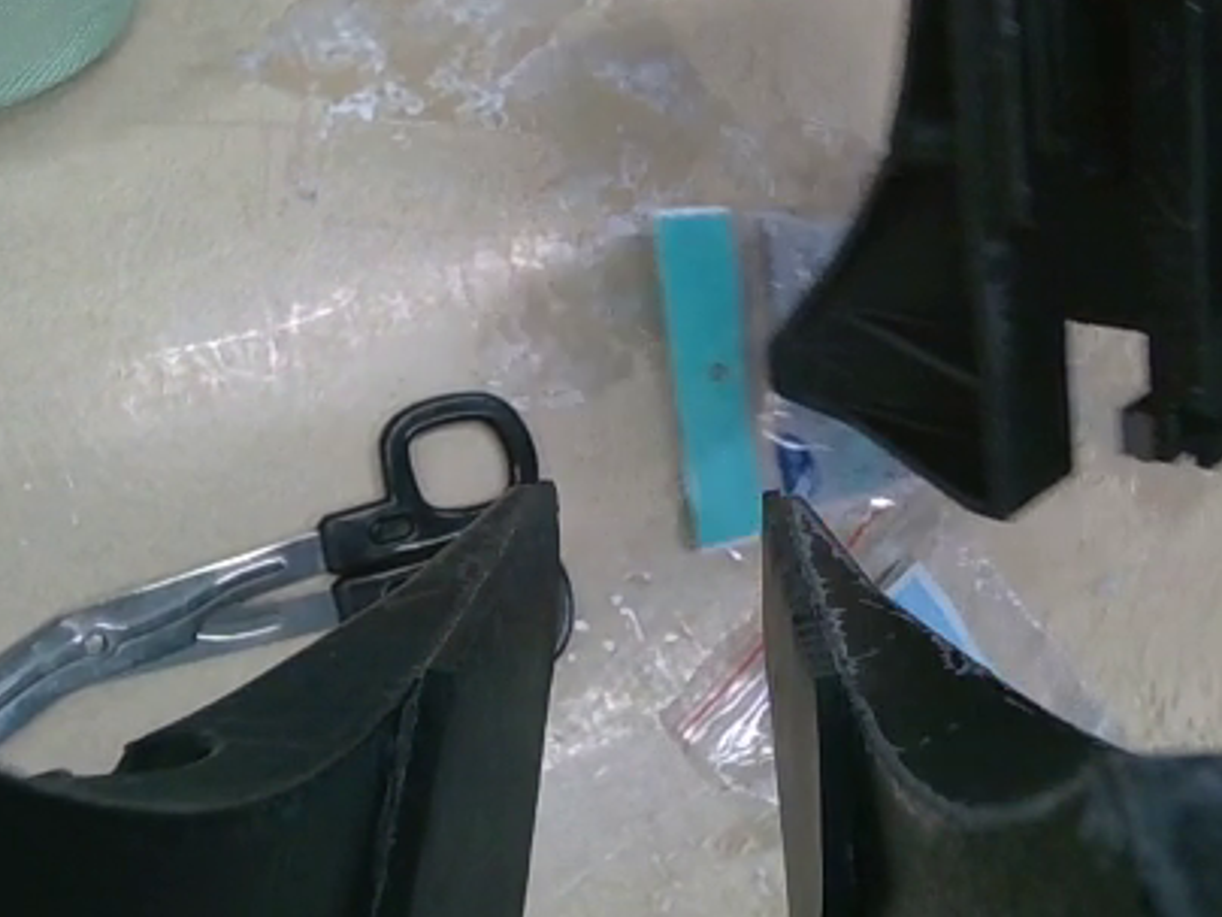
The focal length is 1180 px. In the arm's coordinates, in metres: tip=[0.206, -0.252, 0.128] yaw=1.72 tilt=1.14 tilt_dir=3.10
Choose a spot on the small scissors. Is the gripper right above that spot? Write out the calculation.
Small scissors: pixel (222, 606)
Spot straight below the gripper: (466, 568)
Error right in the picture ≈ -0.048 m
Error up in the picture ≈ -0.009 m
Picture right, in the arm's axes = (cos(yaw), sin(yaw)) = (cos(1.72), sin(1.72)) = (-0.149, 0.989)
Picture up, in the arm's axes = (-sin(yaw), cos(yaw)) = (-0.989, -0.149)
Move = error right · picture right + error up · picture up = -0.048 · (-0.149, 0.989) + (-0.009) · (-0.989, -0.149) = (0.016, -0.046) m
Target = tip + move = (0.206, -0.252) + (0.016, -0.046) = (0.222, -0.298) m
Distance to move = √(0.016² + (-0.046)²) = 0.049 m
Lined up (within 0.02 m)? 0.049 ≥ 0.02, so no
